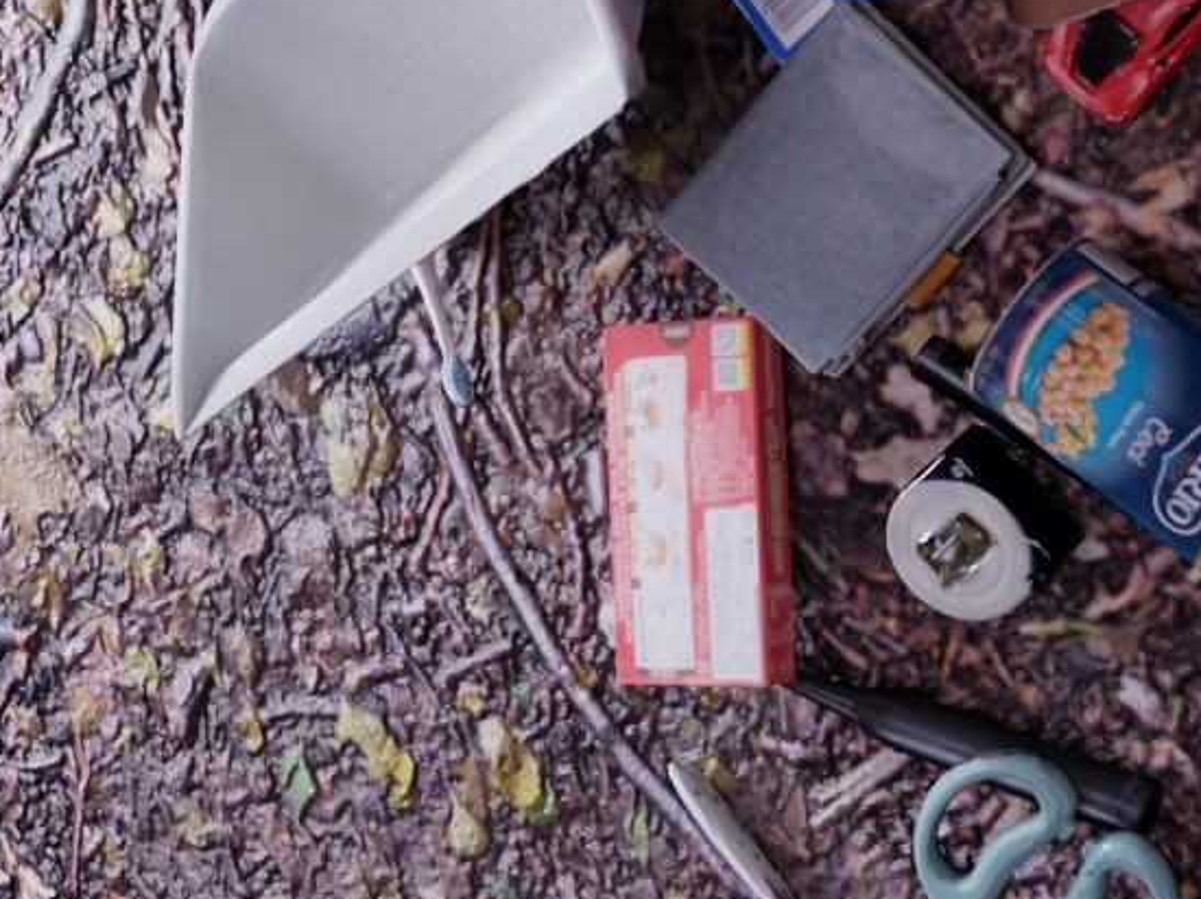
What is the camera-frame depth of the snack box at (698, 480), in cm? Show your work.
Opposite edges: (691, 320), (703, 686)
Actual size parallel to the image plane ≈ 15.4 cm
Size in pixels = √((703 - 691)² + (686 - 320)²) = 366 px
Focal length ≈ 2000 px
Distance = focal length · actual size / size in pixels = 2000 · 15.4 / 366 = 84.2 cm
